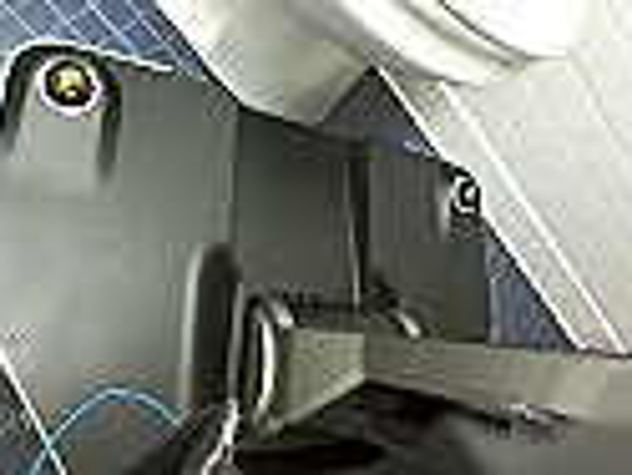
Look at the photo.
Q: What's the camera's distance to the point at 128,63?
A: about 18.7 in
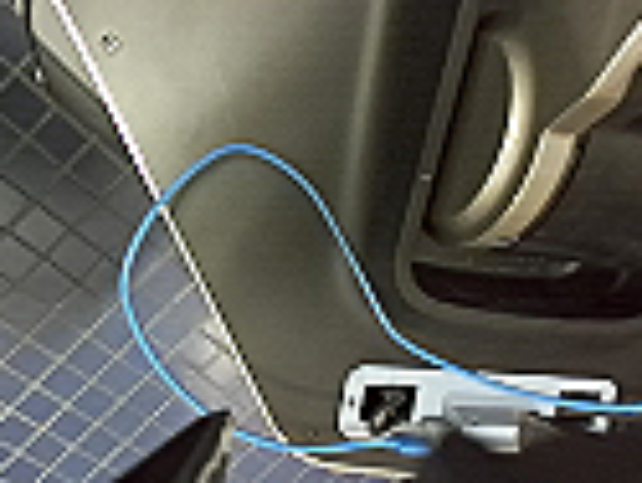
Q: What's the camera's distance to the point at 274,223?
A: about 11.3 in
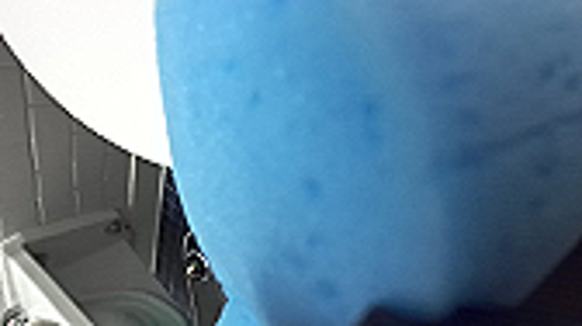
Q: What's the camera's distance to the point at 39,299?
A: about 25.5 in
